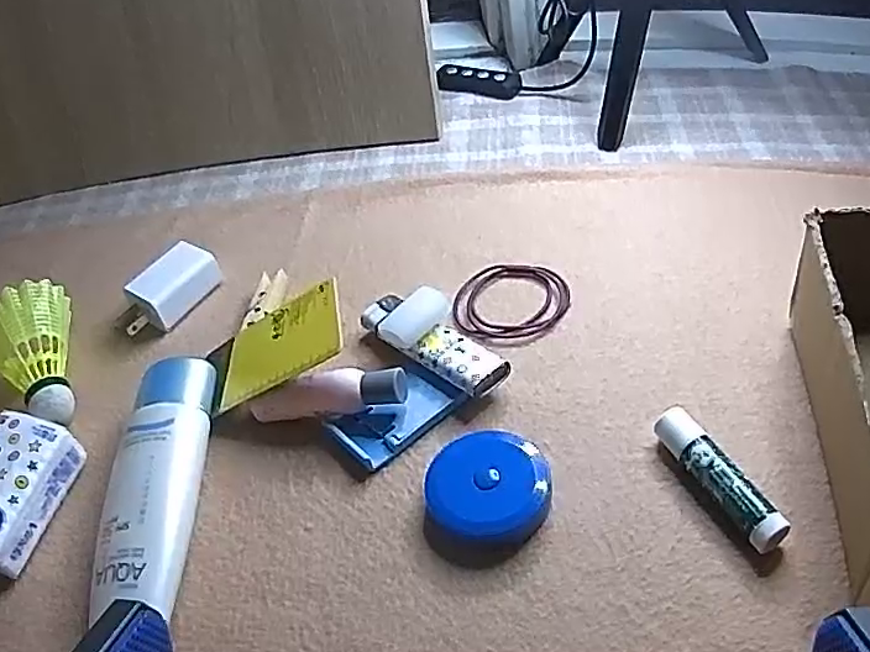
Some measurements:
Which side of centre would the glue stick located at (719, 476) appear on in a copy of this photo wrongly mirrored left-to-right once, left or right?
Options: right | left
left
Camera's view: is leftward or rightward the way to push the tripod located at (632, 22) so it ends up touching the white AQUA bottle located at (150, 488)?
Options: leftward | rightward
leftward
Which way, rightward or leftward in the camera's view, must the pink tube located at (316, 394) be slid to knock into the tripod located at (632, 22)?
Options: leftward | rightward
rightward
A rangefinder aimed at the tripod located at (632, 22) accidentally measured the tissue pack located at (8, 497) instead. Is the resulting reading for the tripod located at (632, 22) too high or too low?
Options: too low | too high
too low
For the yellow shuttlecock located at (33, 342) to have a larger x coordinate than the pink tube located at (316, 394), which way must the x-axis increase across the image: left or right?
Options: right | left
left
